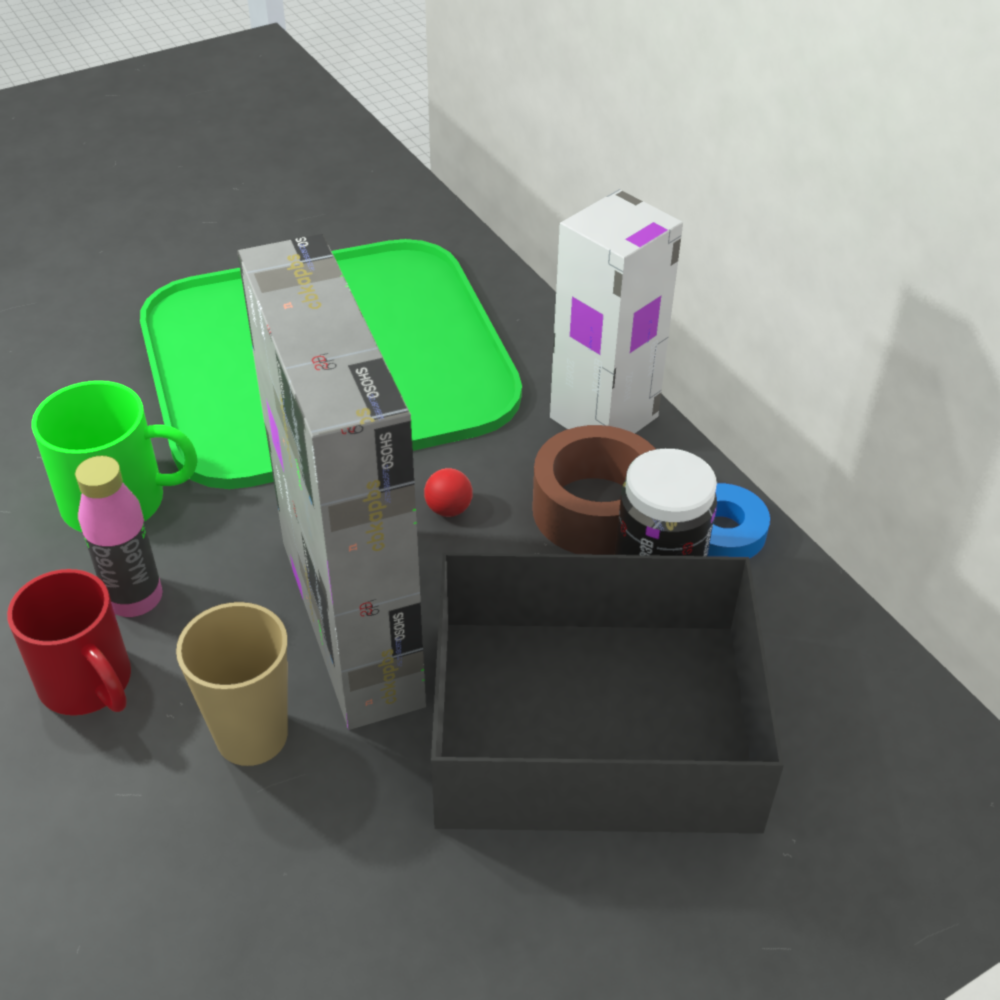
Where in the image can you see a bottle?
(117, 538)

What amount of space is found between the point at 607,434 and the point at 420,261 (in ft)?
1.165

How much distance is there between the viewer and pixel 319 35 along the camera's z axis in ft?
10.371

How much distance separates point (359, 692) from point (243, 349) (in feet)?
1.471

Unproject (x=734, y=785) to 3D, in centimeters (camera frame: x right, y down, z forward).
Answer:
(15.0, 18.3, 83.6)

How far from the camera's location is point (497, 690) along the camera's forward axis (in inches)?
37.58

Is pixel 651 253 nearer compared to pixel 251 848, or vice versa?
pixel 251 848

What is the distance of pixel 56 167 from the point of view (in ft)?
4.776

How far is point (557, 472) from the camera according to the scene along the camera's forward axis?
1085 millimetres

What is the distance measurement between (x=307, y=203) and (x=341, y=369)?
69.4 cm

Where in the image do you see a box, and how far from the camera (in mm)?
(613, 313), 1032 mm

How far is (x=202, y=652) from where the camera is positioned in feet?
2.901

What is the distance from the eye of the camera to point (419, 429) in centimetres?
115.3

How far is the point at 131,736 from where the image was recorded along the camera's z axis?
3.041ft

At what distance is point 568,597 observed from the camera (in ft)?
3.192

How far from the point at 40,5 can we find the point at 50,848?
293.5cm

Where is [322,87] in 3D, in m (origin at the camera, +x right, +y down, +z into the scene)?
(-0.217, -0.503, 1.590)

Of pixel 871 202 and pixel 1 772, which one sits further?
pixel 871 202

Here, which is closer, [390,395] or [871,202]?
[390,395]
